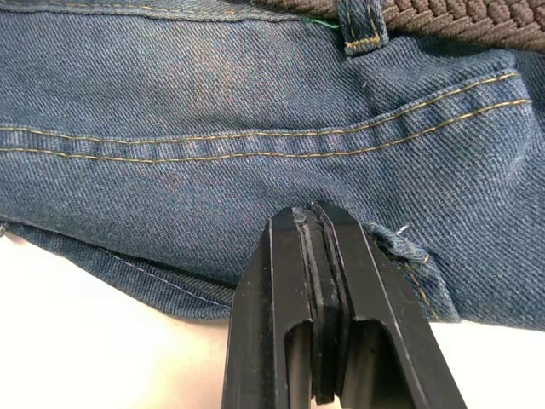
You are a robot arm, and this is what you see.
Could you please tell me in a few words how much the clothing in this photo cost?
Sorry, I can't tell its price.

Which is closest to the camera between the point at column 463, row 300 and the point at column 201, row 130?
point at column 463, row 300

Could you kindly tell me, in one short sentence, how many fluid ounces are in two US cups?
Two US cups hold 16 US fluid ounces.

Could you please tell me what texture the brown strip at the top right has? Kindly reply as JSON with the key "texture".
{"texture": "braided"}

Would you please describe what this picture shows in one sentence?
A black gripper is positioned over a blue denim garment with yellowish stitching, lying on a pale surface.

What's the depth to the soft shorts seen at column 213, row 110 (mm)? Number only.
108

